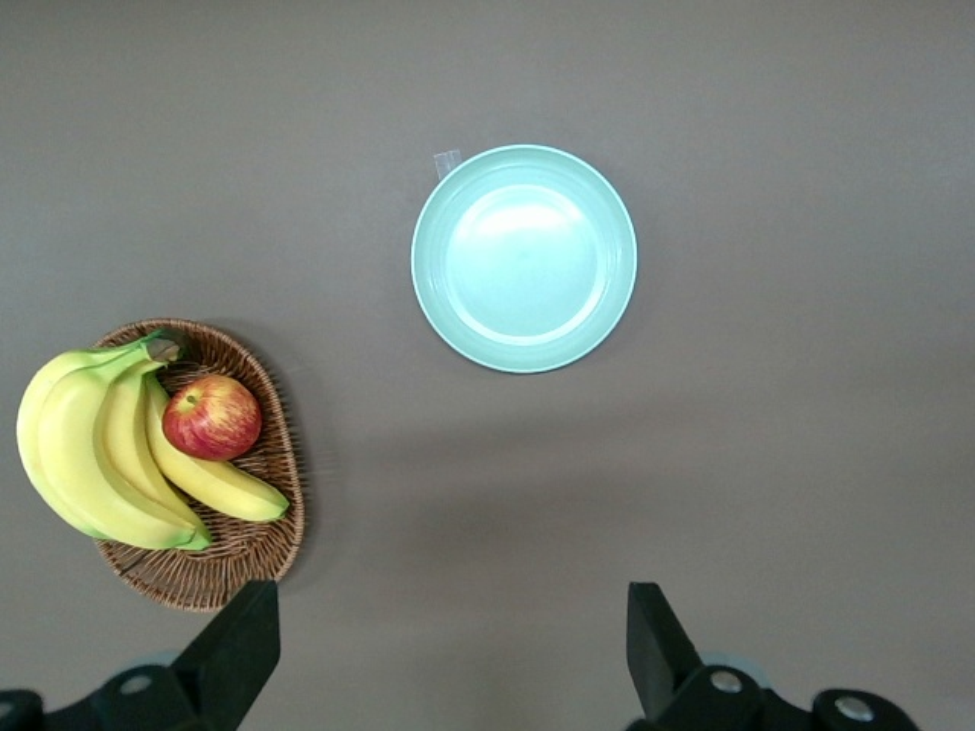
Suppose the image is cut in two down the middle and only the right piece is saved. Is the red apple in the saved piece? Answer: No.
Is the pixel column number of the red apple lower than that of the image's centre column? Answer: Yes.
